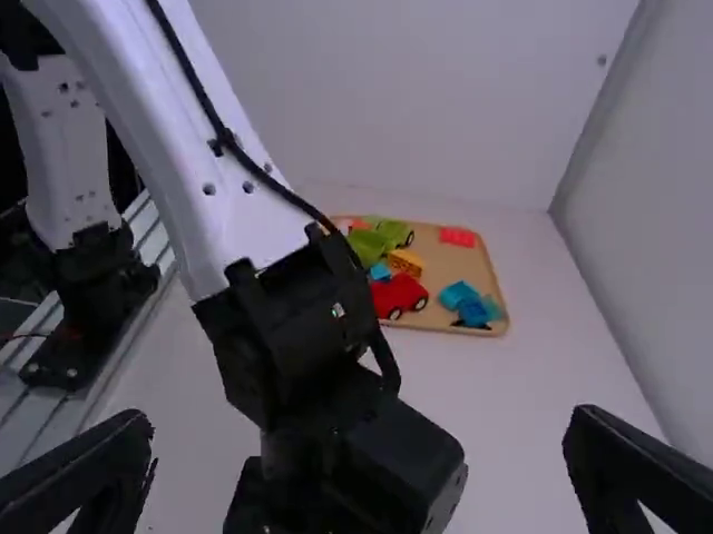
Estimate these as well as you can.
[request] Depth to the surface at (344, 324), please. I need it in centimetres. Just the number.
[reply] 22.3
[request] Let me know whether the surface at (579, 201) is farther from the camera than 200 centimeters. Answer yes or no.
[reply] no
[request] How far away does the surface at (118, 332) sit from the point where this was shot? I need it in centimetres. Just the number.
[reply] 50.7
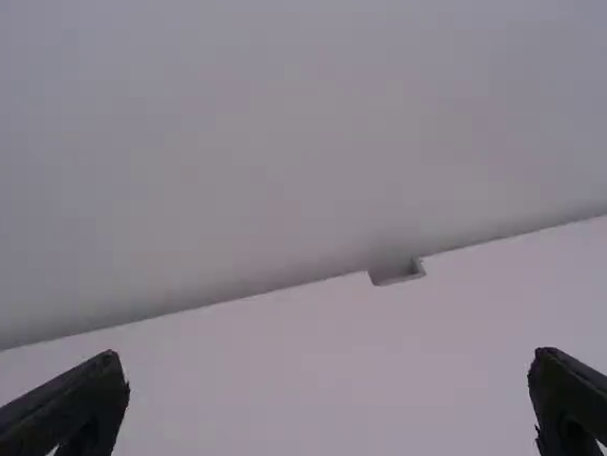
[request] Depth to the surface at (352, 82), please. I need it in centimetres. Just the number.
[reply] 40.2
[request] Let me know whether the surface at (206, 390) is farther from the camera than 20 centimeters. Answer yes or no.
[reply] yes
[request] How far away does the surface at (597, 177) sit from the point where this was shot? I need it in centimetres. Just the number.
[reply] 52.1
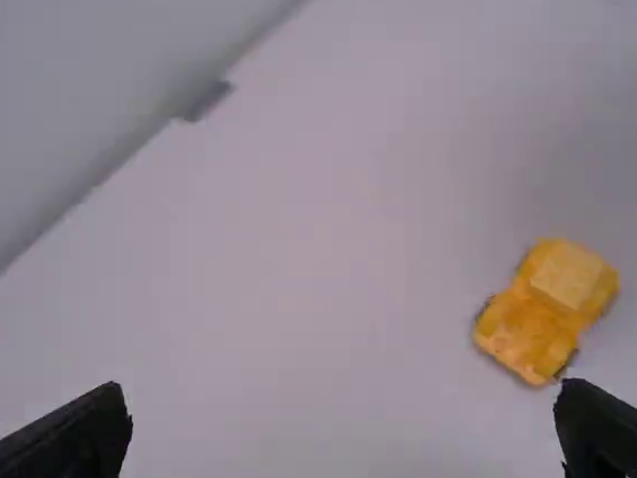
[request] Depth to the surface at (150, 297), please. I need it in centimetres. Just the number.
[reply] 39.9
[request] Let me know whether the surface at (182, 48) is farther from the camera than 20 centimeters. Answer yes or no.
[reply] yes
[request] How far away does the surface at (410, 129) sit from the point where this was shot? I need it in centimetres. Just the number.
[reply] 40.6
